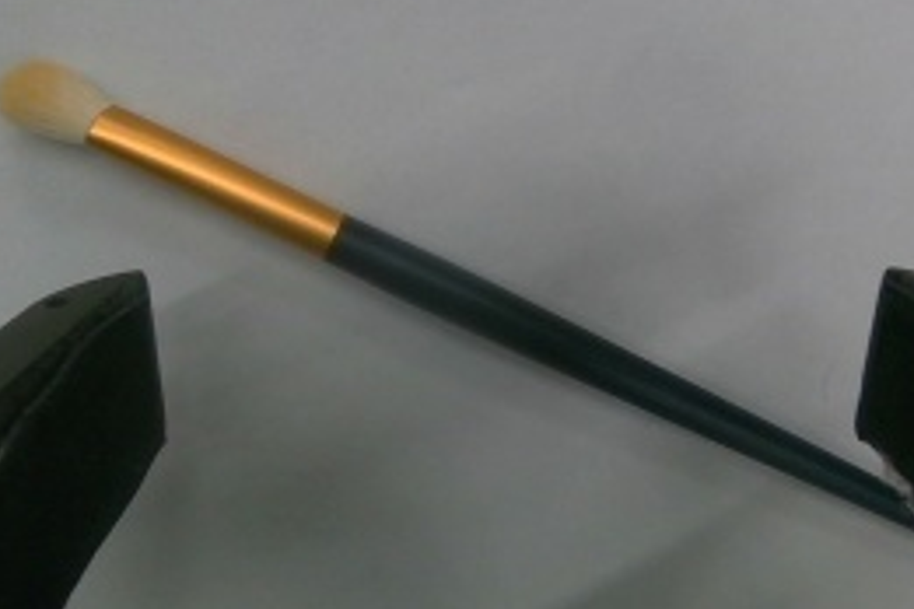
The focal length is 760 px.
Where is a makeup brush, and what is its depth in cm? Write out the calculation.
Position in the image: (446, 292)
Opposite edges: (0, 78), (864, 469)
Apparent size = √((864 − 0)² + (469 − 78)²) = 948 px
True size ≈ 14.6 cm
Distance = focal length × true size ÷ apparent size = 760 × 14.6 ÷ 948 = 11.7 cm
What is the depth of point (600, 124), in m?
0.120
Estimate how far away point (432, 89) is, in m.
0.117
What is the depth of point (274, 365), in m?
0.112
